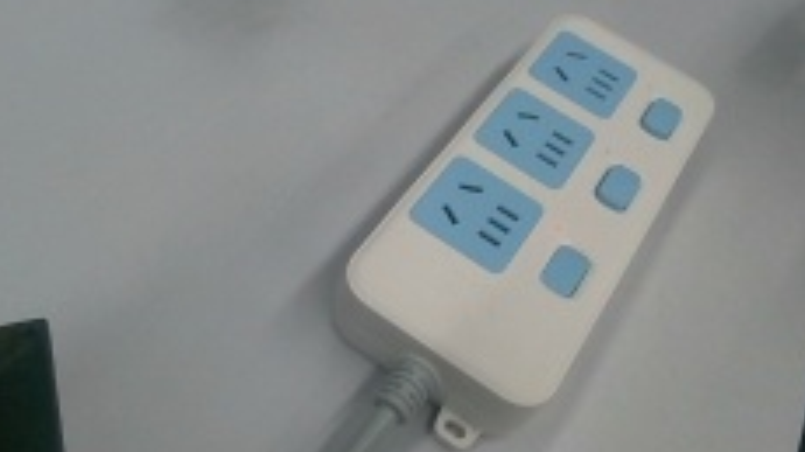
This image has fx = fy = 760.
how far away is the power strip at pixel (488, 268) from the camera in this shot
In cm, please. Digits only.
23.2

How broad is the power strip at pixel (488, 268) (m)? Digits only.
0.071

